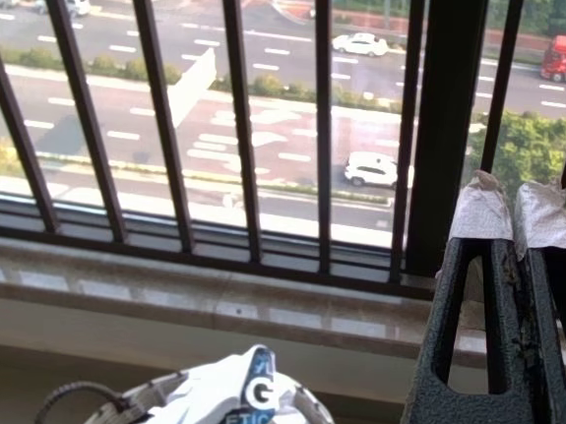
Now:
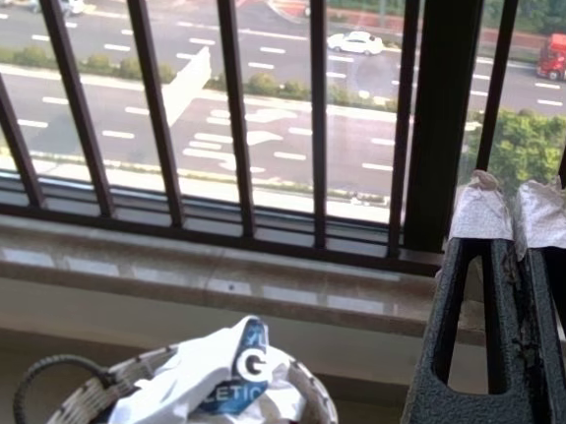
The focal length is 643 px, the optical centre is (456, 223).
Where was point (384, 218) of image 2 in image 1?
[386, 242]
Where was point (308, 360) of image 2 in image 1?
[313, 382]
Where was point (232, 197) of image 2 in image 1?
[240, 220]
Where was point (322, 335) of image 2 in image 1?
[326, 358]
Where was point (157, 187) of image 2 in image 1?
[168, 211]
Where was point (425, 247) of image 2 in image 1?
[426, 273]
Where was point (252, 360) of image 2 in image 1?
[260, 388]
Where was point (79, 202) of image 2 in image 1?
[92, 227]
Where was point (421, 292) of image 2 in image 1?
[422, 316]
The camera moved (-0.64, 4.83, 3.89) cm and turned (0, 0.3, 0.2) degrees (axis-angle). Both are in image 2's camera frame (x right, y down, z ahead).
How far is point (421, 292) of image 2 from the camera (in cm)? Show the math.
Same point in image 1: (422, 316)
Lens distortion: small
Without the rotation = (422, 316) rotated by (0, -0.3, -0.2) degrees = (419, 316)
Disparity in y = 316 - 292 = 24 px
Pixels from centre = 316 - 223 = 93 px
Depth = (focal length * move down - pixels from centre * move ahead) / disparity = (643 * 4.83 - 93 * 3.89) / 24 = (3105.69 - 361.77) / 24 = 2743.92 / 24 = 114.3 cm
